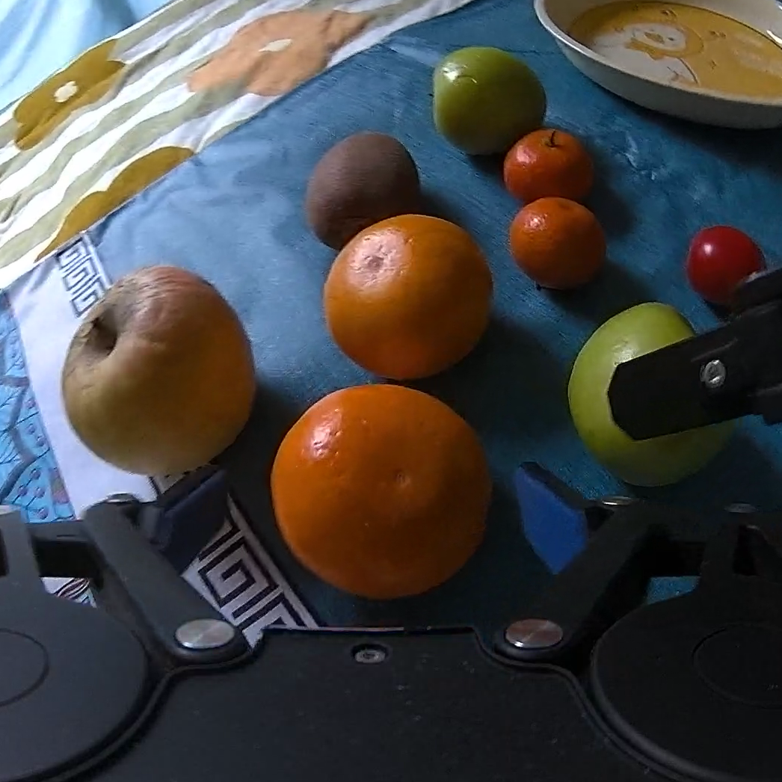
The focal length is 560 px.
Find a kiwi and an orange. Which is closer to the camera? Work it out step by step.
Kiwi: pixel (365, 181), depth ≈ 22.6 cm
Orange: pixel (381, 484), depth ≈ 13.6 cm
Comparison: 13.6 < 22.6
Closer to the camera: orange
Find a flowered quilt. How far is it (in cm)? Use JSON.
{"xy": [137, 100], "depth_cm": 80.4}
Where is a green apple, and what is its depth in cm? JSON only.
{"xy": [490, 96], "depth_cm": 23.1}
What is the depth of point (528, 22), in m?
0.34
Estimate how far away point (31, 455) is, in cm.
22.5
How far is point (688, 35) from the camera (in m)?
0.29
